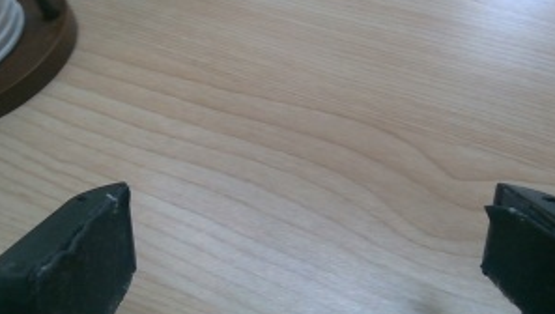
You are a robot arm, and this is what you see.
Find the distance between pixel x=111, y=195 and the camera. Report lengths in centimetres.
Approx. 8.3 cm.
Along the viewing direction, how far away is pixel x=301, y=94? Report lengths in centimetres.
Approx. 17.0 cm.
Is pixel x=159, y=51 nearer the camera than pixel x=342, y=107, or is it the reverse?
Pixel x=342, y=107.
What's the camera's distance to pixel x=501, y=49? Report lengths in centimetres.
Approx. 17.9 cm.
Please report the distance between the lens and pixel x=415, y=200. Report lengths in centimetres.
Approx. 13.8 cm.
